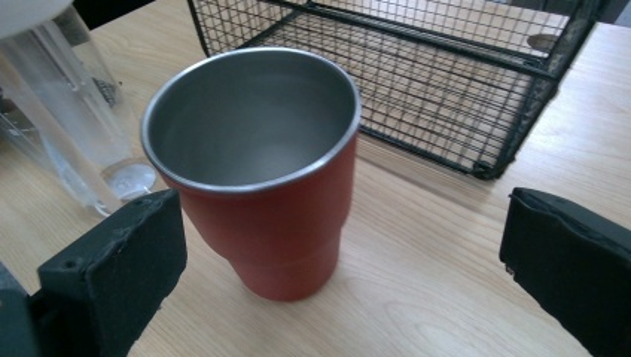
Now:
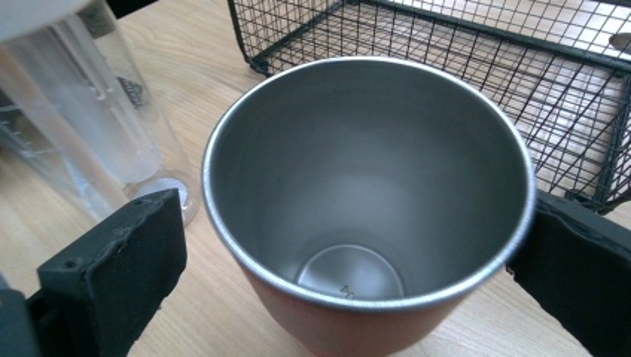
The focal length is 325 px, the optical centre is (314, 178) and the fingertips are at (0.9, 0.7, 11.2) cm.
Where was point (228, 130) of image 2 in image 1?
[159, 106]
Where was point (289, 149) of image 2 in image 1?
[218, 123]
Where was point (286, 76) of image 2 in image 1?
[208, 63]
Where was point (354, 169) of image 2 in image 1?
[273, 137]
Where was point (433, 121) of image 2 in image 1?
[322, 95]
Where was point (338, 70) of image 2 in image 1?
[247, 59]
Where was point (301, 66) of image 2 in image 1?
[218, 56]
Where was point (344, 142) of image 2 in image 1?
[264, 116]
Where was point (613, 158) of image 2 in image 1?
[513, 136]
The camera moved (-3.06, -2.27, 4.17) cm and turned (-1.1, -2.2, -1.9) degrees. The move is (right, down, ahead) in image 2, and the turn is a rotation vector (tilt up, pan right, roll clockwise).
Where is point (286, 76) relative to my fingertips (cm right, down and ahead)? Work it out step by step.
Same point in image 1: (208, 63)
Lens distortion: small
Without the rotation = (208, 63) rotated by (1.1, 2.2, 1.9) degrees = (225, 54)
Disparity in x = 225 − 286 = -61 px
Pixels from centre = 225 − 314 = -89 px
Depth = (focal length × move right − pixels from centre × move ahead) ÷ disparity = (325 × (-3.06) − (-89) × 4.17) ÷ (-61) = (-994.5 − (-371.13)) ÷ (-61) = -623.37 ÷ (-61) = 10.2 cm
Right of the camera = (x − centre x) × depth ÷ focal length = (286 − 314) × 10.2 ÷ 325 = -0.9 cm
Down from the camera = (y − centre y) × depth ÷ focal length = (76 − 178) × 10.2 ÷ 325 = -3.2 cm
From the fingertips = (right, down, depth) − fingertips = (-0.9, -3.2, 10.2) − (0.9, 0.7, 11.2) = (-1.8, -3.9, -1.0) cm
Would the fingertips close on that exact spot? no
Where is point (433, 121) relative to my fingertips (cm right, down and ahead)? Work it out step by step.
Same point in image 1: (322, 95)
Lens distortion: small
Without the rotation = (322, 95) rotated by (1.1, 2.2, 1.9) degrees = (337, 89)
Disparity in x = 337 − 433 = -96 px
Pixels from centre = 337 − 314 = 23 px
Depth = (focal length × move right − pixels from centre × move ahead) ÷ disparity = (325 × (-3.06) − 23 × 4.17) ÷ (-96) = (-994.5 − 95.91) ÷ (-96) = -1090.41 ÷ (-96) = 11.4 cm
Right of the camera = (x − centre x) × depth ÷ focal length = (433 − 314) × 11.4 ÷ 325 = 4.2 cm
Down from the camera = (y − centre y) × depth ÷ focal length = (121 − 178) × 11.4 ÷ 325 = -2.0 cm
From the fingertips = (right, down, depth) − fingertips = (4.2, -2.0, 11.4) − (0.9, 0.7, 11.2) = (3.3, -2.7, 0.2) cm
Would the fingertips close on that exact spot? no
